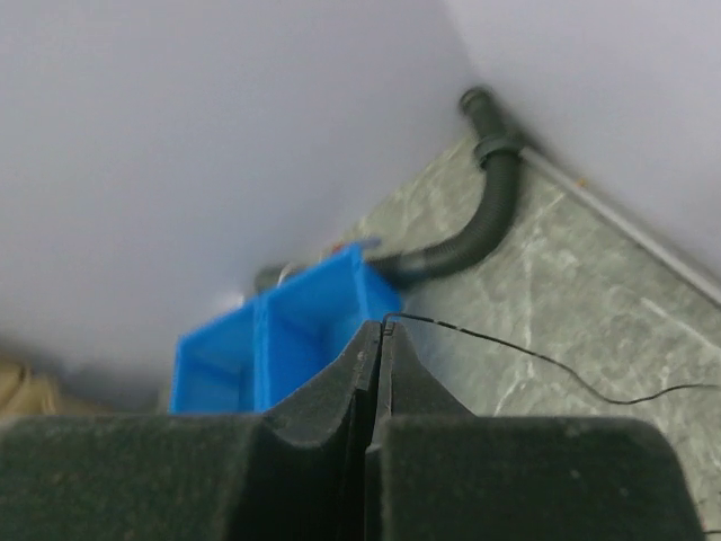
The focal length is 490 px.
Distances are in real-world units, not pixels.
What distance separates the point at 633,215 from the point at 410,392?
0.569 metres

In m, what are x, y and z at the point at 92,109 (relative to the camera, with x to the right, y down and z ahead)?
(-0.300, -0.181, 0.572)

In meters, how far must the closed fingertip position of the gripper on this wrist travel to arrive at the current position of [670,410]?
0.417

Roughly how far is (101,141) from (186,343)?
27.9 centimetres

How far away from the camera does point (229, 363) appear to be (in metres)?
0.752

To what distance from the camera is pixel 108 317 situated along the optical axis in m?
0.754

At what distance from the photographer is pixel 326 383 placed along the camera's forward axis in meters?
0.094

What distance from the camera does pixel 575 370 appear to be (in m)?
0.498

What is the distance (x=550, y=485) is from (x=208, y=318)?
0.836 m

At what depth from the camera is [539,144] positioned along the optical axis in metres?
0.685

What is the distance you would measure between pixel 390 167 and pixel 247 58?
26.6 cm

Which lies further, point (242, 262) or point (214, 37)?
point (242, 262)

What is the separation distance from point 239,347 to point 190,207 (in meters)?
0.209

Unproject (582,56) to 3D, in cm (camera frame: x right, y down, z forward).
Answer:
(20.4, -19.6, 43.0)

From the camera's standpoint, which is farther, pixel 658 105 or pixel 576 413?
pixel 576 413

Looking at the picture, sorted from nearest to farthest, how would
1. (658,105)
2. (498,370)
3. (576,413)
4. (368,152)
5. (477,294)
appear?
1. (658,105)
2. (576,413)
3. (498,370)
4. (477,294)
5. (368,152)

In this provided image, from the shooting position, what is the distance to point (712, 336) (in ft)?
1.448

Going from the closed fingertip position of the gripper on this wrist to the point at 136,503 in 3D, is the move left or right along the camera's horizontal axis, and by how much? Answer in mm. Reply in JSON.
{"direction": "left", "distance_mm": 20}

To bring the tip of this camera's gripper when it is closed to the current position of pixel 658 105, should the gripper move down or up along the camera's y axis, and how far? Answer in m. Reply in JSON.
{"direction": "up", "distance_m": 0.153}

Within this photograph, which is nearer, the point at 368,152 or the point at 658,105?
the point at 658,105

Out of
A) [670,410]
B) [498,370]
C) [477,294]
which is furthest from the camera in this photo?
[477,294]

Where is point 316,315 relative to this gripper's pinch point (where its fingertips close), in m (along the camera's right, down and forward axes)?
(-0.067, 0.044, 0.540)

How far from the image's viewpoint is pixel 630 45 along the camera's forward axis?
0.362 metres

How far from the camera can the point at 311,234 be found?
2.600ft

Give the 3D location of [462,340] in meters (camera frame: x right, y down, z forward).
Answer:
(0.125, 0.086, 0.588)

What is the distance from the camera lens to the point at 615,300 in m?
0.510

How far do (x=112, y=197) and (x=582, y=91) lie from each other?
570 millimetres
